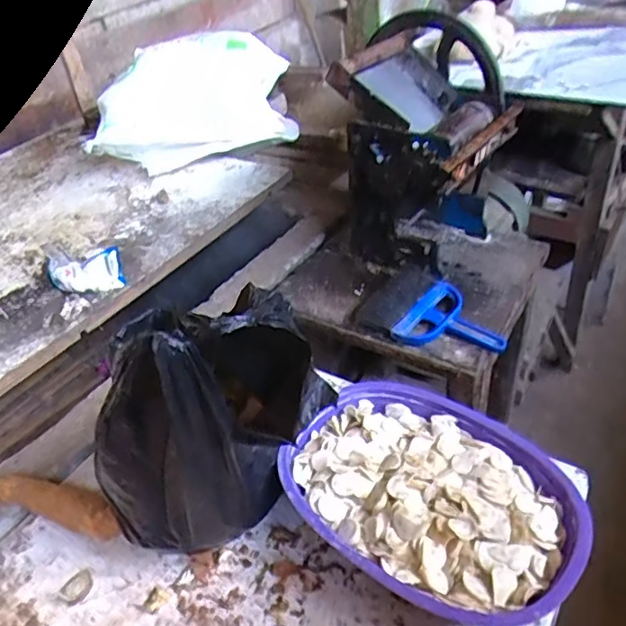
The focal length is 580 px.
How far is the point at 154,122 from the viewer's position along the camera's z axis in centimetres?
131.5

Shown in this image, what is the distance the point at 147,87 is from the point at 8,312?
653mm

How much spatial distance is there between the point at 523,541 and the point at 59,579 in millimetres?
476

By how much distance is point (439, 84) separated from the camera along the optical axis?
0.901m

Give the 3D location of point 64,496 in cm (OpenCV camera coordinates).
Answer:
(-28.0, 20.7, 65.3)

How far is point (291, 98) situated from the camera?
1742 mm

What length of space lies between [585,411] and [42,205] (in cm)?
145.5

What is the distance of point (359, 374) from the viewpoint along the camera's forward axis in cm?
134.8

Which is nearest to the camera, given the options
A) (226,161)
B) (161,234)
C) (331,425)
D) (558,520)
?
(558,520)

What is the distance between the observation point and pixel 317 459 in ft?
2.054

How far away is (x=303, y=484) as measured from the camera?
0.625m

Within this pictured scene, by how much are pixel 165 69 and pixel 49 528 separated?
1094 millimetres

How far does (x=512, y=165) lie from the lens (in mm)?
1349

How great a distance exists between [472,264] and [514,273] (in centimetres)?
7.5

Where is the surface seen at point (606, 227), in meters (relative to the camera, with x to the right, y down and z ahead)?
(0.685, -0.200, 1.355)

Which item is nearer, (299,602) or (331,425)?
(299,602)

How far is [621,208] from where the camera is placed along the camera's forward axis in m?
1.305

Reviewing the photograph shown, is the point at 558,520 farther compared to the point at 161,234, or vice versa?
the point at 161,234

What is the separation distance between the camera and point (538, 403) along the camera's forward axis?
158.9cm

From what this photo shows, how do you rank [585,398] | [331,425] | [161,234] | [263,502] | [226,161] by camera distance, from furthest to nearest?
[585,398] → [226,161] → [161,234] → [331,425] → [263,502]

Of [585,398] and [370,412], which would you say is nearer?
[370,412]

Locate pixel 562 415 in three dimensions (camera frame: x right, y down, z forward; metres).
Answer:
(0.682, 0.281, 1.589)

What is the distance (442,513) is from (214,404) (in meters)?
0.253
